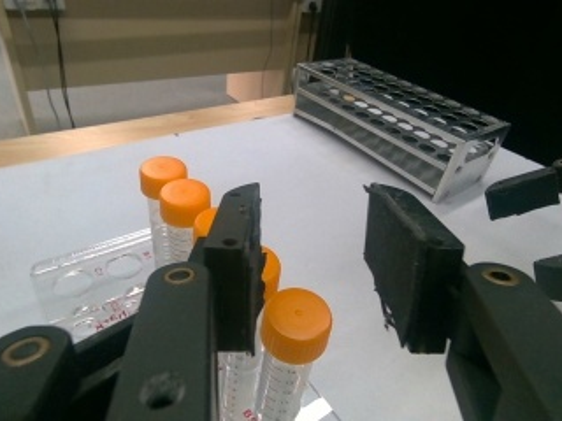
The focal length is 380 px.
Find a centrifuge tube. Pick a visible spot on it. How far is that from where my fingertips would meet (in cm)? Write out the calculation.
Where the fingertips would meet: at (309, 217), depth ≈ 11.2 cm
Centrifuge tube: at (297, 318), depth ≈ 11.3 cm
Ahead = object depth − fingertip depth = 11.3 − 11.2 = 0.1 cm
Right of the fingertips ≈ -0.3 cm
Down from the fingertips ≈ 3.0 cm
Straight-line distance = √(ahead² + right² + down²) = √(0.1² + (-0.3)² + 3.0²) = 3.0 cm
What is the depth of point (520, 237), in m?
0.367
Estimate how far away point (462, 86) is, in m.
1.136
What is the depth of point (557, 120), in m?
0.932
